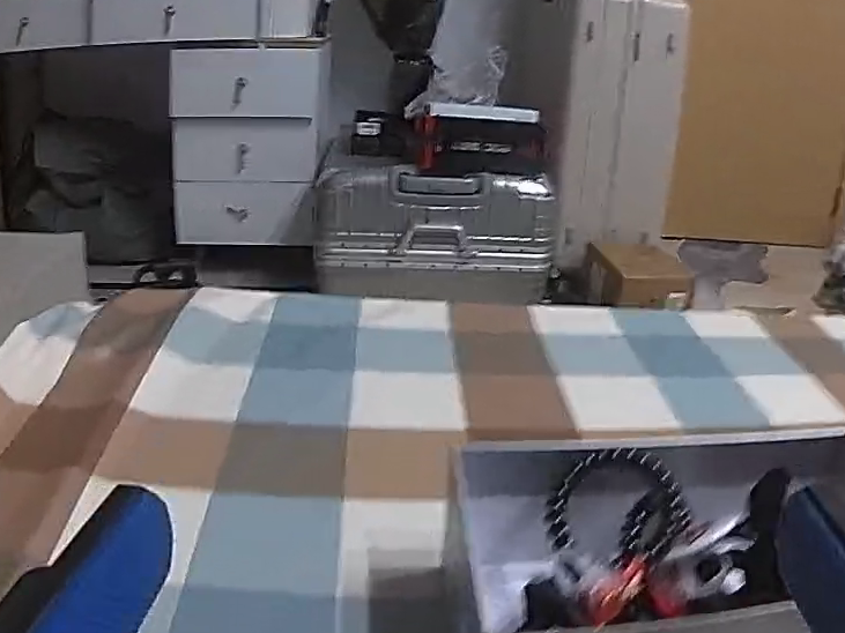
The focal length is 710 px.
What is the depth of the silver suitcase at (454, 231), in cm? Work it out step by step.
Real size ≈ 47.1 cm
Edge pixels: (318, 223), (555, 238)
Size in the image = √((555 - 318)² + (238 - 223)²) = 237 px
Distance from the camera = focal length × real size / size in the image = 710 × 47.1 / 237 = 141.1 cm
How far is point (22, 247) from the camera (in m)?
0.45
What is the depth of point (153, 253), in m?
1.62
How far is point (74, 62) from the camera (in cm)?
174.6
